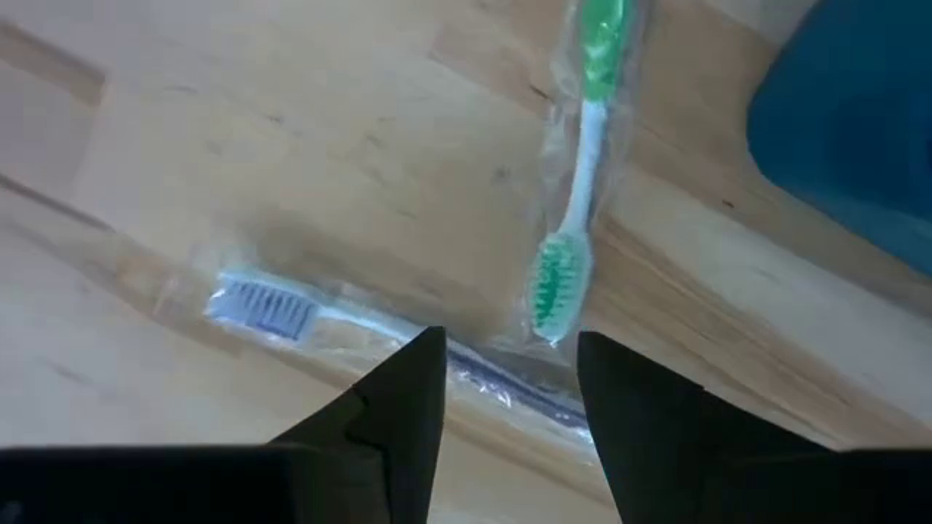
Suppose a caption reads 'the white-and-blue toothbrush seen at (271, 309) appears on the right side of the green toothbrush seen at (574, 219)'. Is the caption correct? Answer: no
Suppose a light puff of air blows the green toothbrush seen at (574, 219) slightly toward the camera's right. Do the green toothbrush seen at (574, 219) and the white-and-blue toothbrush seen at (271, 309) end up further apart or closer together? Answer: further apart
